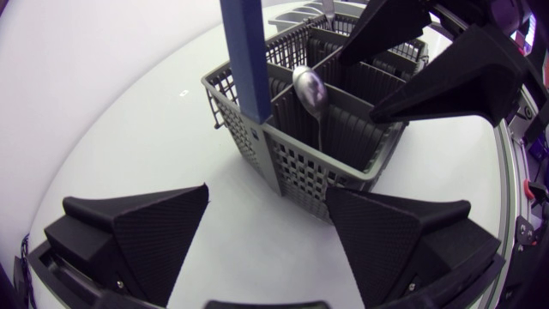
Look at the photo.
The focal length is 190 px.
What distance separates point x=310, y=218 from the camera (m)? Tell me briefly. That's 0.183 m.
What's the distance between point x=142, y=188 and the spoon at x=310, y=90 (m)? Tell me briefly. That's roughly 0.262 m.
What's the camera's distance to point x=259, y=245 (m)? Tell me briefly. Its depth is about 0.174 m.
How far away does point x=352, y=239 sit from the point where this was shot (m)? Tell me briefly. Its depth is about 0.073 m.
Checking: how far is point x=285, y=241 from point x=146, y=135 (m)? Tell me briefly. 0.296 m or so.
